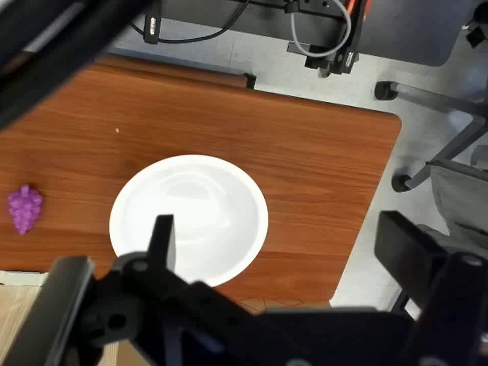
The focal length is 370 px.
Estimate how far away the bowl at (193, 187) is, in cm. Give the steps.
Real size ~ 19.7 cm
Edges: (121, 189), (263, 242)
Size in pixels = sqrt((263 - 121)**2 + (242 - 189)**2) = 152 px
Depth = focal length * real size / size in pixels = 370 * 19.7 / 152 = 48.0 cm
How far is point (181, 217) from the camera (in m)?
0.545
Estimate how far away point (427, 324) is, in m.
0.081
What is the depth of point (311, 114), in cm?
51.1
